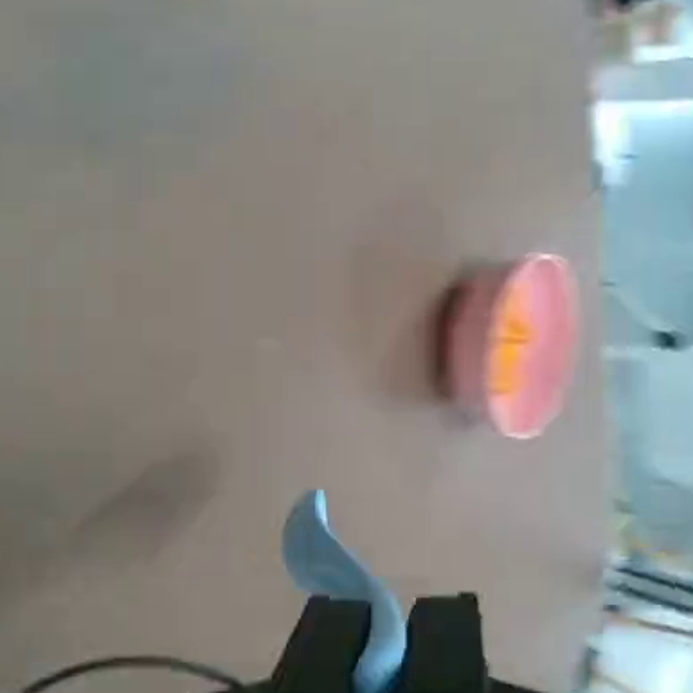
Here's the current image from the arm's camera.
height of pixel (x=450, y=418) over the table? Its height is 0.0 cm.
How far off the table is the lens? The camera is at 25.2 cm.
